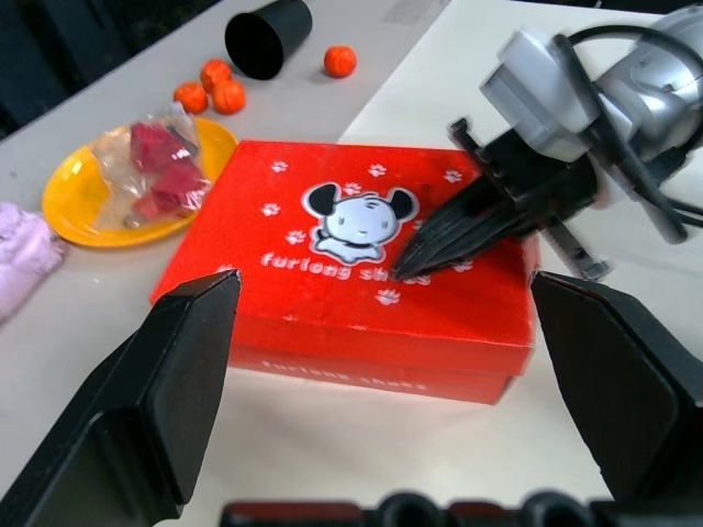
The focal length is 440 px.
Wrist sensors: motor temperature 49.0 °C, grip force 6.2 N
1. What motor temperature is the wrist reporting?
The motor temperature is 49.0 °C.
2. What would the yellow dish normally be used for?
Holding or serving food
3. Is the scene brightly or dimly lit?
Brightly lit
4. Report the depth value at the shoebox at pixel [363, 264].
It's about 0.247 m away.
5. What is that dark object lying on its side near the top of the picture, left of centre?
It is a black cup tipped over on its side.
